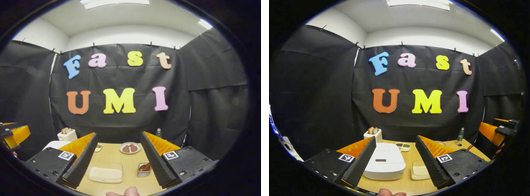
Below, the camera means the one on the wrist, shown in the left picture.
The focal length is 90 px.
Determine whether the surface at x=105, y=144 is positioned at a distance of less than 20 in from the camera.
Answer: No
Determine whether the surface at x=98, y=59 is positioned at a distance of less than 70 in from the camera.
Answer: Yes
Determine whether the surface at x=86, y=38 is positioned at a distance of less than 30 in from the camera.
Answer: No
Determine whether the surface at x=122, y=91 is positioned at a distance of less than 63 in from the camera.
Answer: Yes
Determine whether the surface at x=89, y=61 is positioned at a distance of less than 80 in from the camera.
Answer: Yes
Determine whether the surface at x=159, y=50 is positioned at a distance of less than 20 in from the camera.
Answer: No
